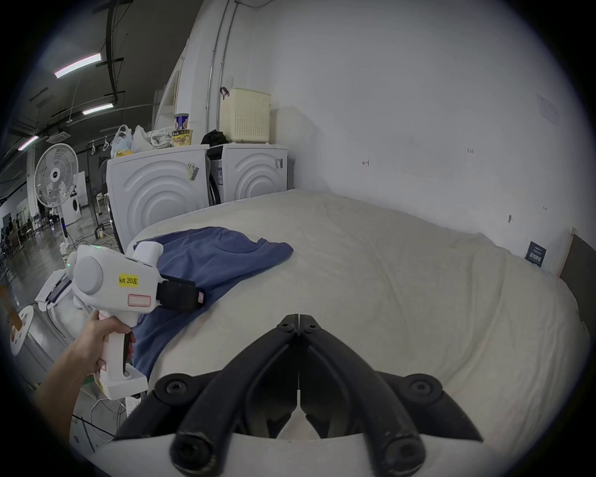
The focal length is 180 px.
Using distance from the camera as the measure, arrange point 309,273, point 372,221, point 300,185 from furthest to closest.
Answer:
point 300,185 > point 372,221 > point 309,273

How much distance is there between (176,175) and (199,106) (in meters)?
1.220

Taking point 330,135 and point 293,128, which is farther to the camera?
point 293,128

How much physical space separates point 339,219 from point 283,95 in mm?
1409

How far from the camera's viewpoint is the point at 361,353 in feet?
0.666

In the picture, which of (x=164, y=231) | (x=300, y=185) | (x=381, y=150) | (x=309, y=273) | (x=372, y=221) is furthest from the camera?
(x=300, y=185)

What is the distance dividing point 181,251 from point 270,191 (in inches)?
37.37

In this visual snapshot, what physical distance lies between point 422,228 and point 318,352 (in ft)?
2.622

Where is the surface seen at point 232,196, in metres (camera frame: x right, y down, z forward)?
(-0.415, -0.265, 1.045)

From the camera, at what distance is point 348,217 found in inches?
27.65

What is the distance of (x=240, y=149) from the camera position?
97.4 cm

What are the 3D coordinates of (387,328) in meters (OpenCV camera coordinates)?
(0.144, 0.145, 0.237)

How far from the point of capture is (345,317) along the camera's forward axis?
0.265m

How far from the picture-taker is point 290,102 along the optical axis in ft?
4.099

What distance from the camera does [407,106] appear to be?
71.7cm

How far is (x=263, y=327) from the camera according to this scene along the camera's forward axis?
0.246 meters

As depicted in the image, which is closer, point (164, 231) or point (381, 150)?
point (164, 231)

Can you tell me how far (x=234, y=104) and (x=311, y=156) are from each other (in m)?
0.739

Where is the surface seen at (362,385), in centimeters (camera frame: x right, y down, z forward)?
(2.3, 5.2, 4.5)

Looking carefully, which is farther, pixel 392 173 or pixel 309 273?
pixel 392 173

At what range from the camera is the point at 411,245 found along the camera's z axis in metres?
0.497

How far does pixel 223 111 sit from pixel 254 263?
4.630 ft

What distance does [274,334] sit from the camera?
3.40 inches
